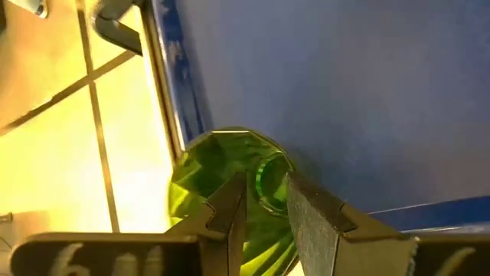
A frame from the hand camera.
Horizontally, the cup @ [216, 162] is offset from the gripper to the left.
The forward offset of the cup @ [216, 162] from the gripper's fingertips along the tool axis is 1.8 inches.
